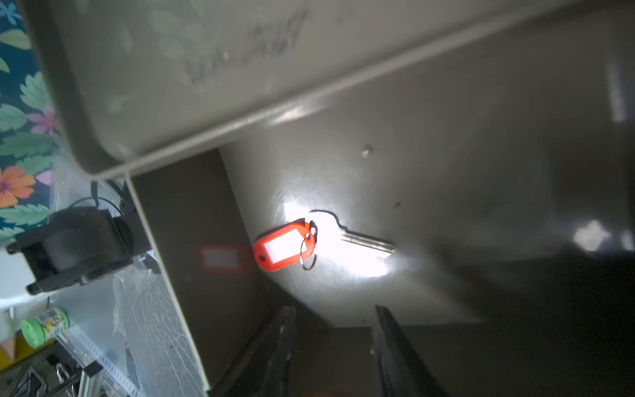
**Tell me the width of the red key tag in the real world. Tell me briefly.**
From the image, the width of the red key tag is estimated at 0.9in.

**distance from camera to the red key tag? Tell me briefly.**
The estimated depth of the red key tag from the camera is 5.5in.

